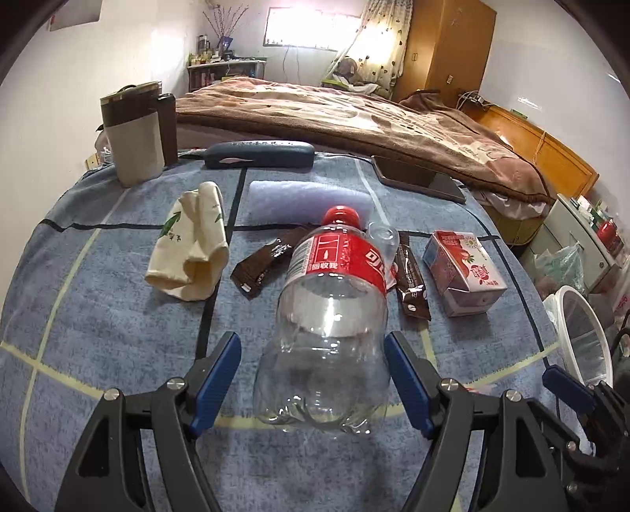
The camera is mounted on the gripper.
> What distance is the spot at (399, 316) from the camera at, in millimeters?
170 mm.
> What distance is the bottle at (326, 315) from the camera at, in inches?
3.9 in.
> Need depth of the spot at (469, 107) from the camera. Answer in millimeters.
1355 mm.
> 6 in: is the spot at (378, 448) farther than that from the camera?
No.
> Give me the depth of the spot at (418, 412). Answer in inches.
2.7 in.
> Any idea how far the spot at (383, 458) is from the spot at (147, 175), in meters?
0.362 m.
